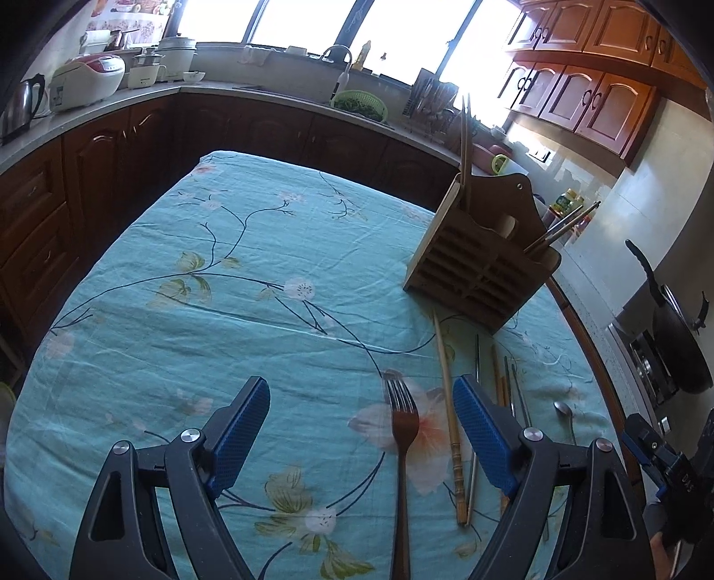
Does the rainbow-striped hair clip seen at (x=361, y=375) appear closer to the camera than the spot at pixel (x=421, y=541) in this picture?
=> not in this picture
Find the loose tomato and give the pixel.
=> not visible
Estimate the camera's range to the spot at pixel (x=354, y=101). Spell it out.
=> one hundred twenty-eight centimetres
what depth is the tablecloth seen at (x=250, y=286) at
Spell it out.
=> twenty-nine centimetres
